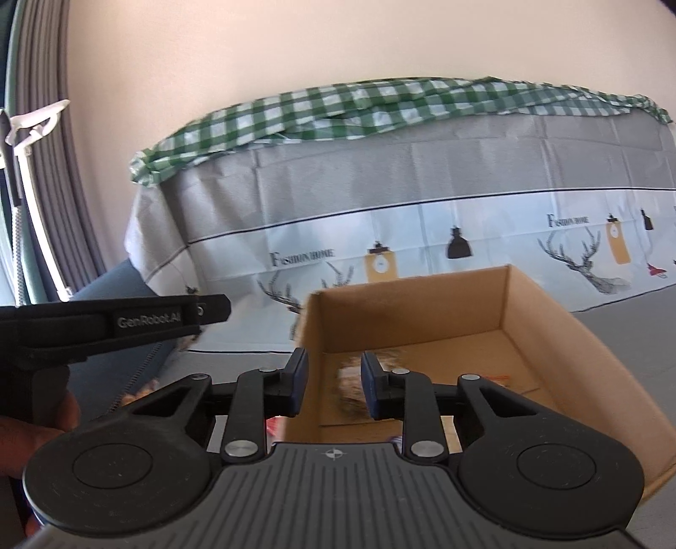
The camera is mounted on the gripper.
Work out how far the cardboard box at column 528, row 313 is from the camera's viewpoint. Give it in inches. Reply in plain English. -> The camera is 13.5in from the cardboard box at column 528, row 313.
Report the point-to-point distance between pixel column 367, row 206 and the cardboard box at column 528, row 313. Give it in inches. Reply in plain English. -> Straight line: 14.9in.
What's the camera's distance to pixel column 328, row 222? Give it in inches. Reply in plain English. -> About 24.7in.
Please estimate how far pixel column 146, row 91 lies from pixel column 328, row 222. Give it in inches. Reply in plain English. -> It comes to 27.7in.
How far away does pixel column 488, row 115 sit from the point where this was shot? Give it in inches. Reply in plain English. -> Pixel column 488, row 115 sits about 22.1in away.
Pixel column 419, row 300 is how far from the camera? Give it in inches. Reply in plain English. -> 16.0in from the camera.
